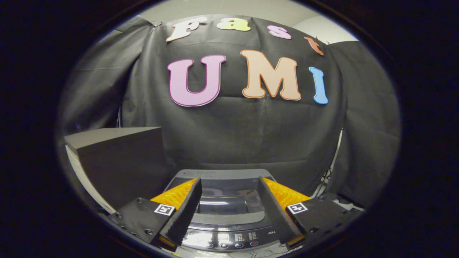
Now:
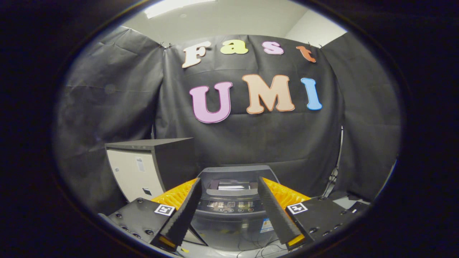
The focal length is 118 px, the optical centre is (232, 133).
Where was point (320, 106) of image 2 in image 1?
[326, 100]
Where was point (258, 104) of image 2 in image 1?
[258, 86]
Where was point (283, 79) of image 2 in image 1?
[291, 63]
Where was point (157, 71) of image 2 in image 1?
[137, 46]
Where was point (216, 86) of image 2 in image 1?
[203, 59]
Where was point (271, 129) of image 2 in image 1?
[271, 120]
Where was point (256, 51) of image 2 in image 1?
[260, 31]
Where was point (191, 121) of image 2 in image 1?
[165, 103]
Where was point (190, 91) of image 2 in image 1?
[169, 66]
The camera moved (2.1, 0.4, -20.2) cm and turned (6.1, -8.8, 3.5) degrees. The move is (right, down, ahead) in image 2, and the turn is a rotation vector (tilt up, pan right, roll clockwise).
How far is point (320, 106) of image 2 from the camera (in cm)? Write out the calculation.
Match in image 1: (326, 100)
Lens distortion: too large to triangulate
Estimated depth: about 69.2 cm
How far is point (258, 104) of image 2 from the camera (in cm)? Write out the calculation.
Match in image 1: (258, 86)
Lens distortion: too large to triangulate
Estimated depth: about 71.4 cm
